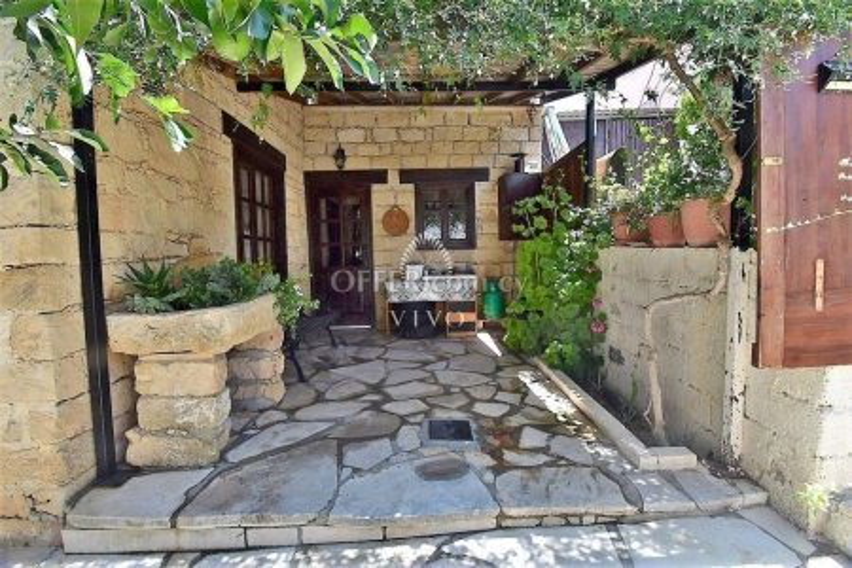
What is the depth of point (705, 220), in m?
2.629
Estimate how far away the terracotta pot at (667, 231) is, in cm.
300.6
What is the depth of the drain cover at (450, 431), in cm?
312.5
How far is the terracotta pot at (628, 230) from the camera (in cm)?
364.5
